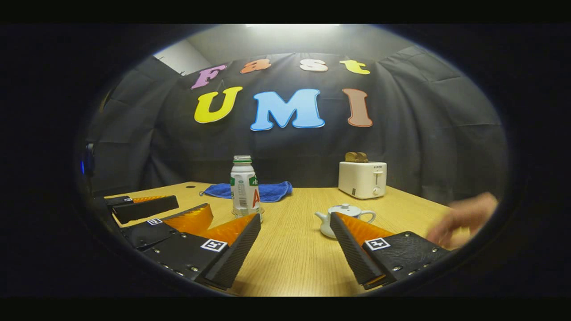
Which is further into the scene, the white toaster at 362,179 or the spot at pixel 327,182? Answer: Probably the spot at pixel 327,182.
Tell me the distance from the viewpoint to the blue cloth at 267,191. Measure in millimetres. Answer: Somewhere near 508 millimetres.
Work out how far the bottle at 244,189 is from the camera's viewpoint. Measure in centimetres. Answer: That's 23.9 centimetres.
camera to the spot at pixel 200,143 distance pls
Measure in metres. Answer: Its depth is about 0.673 metres.
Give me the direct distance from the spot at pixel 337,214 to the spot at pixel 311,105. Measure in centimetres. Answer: About 66.5 centimetres apart.
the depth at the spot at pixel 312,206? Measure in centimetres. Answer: 40.6 centimetres.
